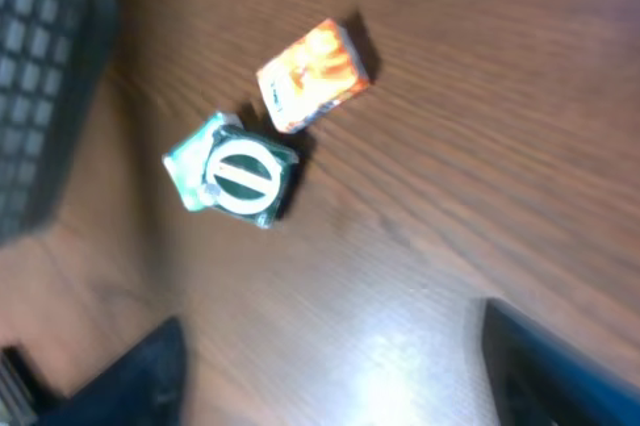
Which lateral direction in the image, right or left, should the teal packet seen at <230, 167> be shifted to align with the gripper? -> right
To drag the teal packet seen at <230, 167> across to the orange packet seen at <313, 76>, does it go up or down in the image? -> up
